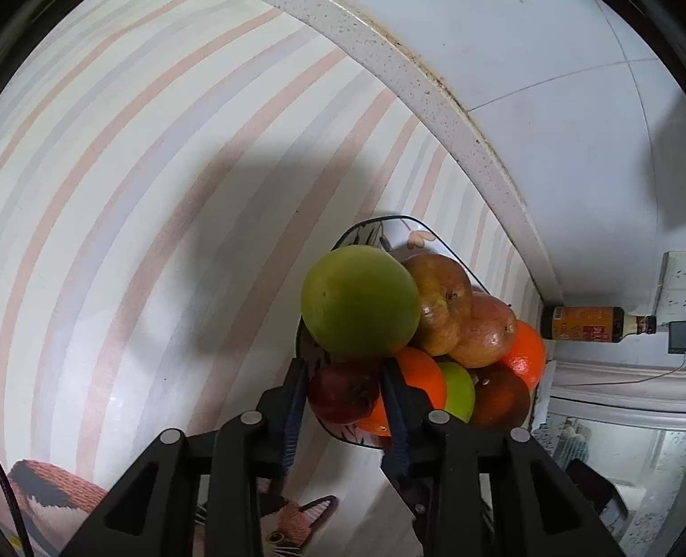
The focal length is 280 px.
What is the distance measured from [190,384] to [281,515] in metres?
0.127

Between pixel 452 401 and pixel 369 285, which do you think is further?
pixel 452 401

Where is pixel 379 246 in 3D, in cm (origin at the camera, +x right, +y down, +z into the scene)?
(2.4, -2.2, 18.4)

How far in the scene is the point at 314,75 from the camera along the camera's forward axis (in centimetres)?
18.1

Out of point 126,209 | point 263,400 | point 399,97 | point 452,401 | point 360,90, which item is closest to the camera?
point 263,400

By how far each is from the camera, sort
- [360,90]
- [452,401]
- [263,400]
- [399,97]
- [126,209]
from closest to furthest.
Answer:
[263,400] → [126,209] → [452,401] → [360,90] → [399,97]

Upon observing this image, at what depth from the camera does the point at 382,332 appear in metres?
0.104

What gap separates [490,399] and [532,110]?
0.849ft

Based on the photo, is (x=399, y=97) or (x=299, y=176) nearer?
(x=299, y=176)

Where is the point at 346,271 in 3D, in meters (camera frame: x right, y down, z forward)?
(0.001, -0.002, 0.102)

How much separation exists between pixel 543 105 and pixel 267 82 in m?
0.238

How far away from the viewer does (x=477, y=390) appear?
181 millimetres

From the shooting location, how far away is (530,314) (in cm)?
37.8

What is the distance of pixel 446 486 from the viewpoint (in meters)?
0.047

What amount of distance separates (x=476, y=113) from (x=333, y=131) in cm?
15.3

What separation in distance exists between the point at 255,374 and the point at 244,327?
0.095 ft

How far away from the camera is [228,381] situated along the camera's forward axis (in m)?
0.141

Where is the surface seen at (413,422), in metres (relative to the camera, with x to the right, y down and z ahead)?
(0.022, 0.045, 0.075)

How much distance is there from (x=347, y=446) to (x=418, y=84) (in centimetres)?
31.9

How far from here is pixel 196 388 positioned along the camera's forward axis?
5.12 inches

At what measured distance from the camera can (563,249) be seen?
1.008ft

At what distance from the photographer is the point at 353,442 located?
149 millimetres

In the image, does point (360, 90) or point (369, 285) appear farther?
point (360, 90)
